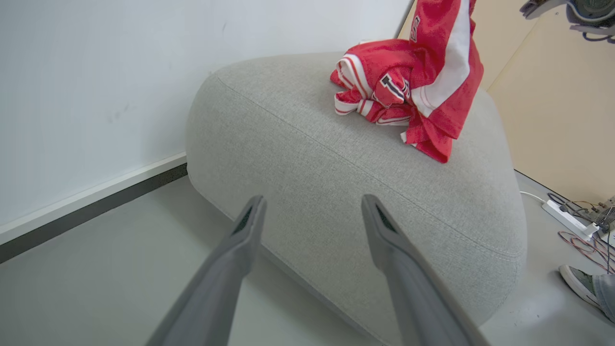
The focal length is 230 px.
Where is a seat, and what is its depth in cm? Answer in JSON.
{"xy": [336, 159], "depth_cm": 29.9}
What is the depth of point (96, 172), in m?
0.424
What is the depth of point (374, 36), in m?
1.105
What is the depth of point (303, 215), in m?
0.325
